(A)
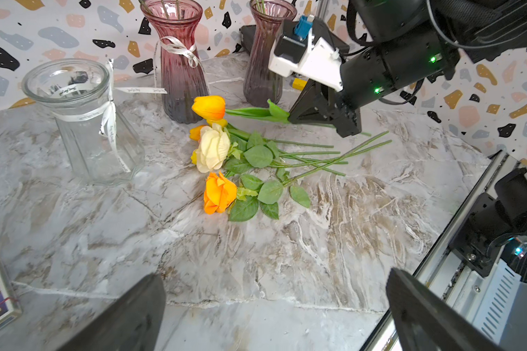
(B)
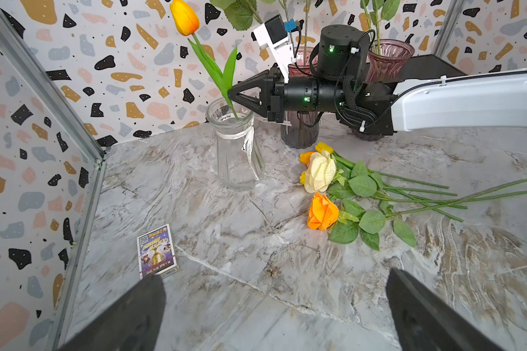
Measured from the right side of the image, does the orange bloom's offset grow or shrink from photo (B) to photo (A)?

grow

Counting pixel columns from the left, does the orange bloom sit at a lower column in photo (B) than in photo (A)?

no

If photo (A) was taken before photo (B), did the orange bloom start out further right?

no

